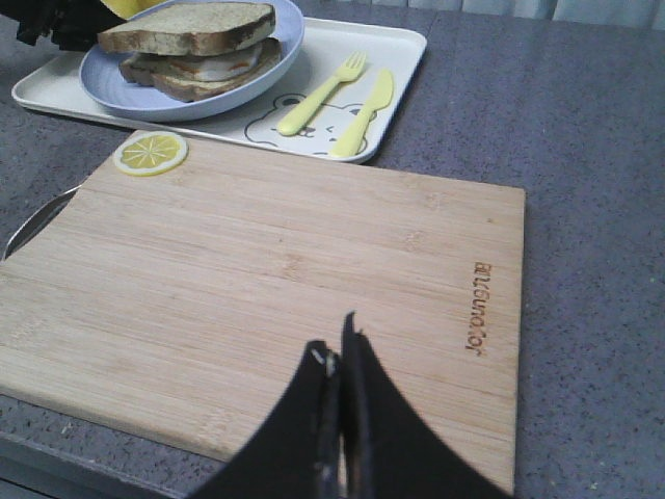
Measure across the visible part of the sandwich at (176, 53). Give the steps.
Physical span ≈ 16.1 cm
Endpoints: (120, 70), (274, 26)
Span in pixels = sqrt((274 - 120)^2 + (70 - 26)^2) = 160 px
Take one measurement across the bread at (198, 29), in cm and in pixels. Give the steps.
Physical span ≈ 15.5 cm
Endpoints: (108, 29), (273, 29)
Span in pixels = 273 - 108 = 165 px
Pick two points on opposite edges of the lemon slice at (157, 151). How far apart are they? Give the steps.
Physical span ≈ 5.9 cm
Endpoints: (114, 162), (186, 144)
Span in pixels = sqrt((186 - 114)^2 + (162 - 144)^2) = 74 px
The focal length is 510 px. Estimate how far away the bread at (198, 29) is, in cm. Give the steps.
Depth = focal length * physical span / span in pixels = 510 * 15.5 / 165 = 47.9 cm
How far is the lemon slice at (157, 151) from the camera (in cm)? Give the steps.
Depth = focal length * physical span / span in pixels = 510 * 5.9 / 74 = 40.7 cm
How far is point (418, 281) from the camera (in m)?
0.322
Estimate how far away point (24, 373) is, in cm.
28.2
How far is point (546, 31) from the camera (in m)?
0.623
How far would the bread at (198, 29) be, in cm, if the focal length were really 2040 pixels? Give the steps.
Depth = focal length * physical span / span in pixels = 2040 * 15.5 / 165 = 191.6 cm
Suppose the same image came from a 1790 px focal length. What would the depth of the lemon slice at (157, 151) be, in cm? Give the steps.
Depth = focal length * physical span / span in pixels = 1790 * 5.9 / 74 = 142.7 cm
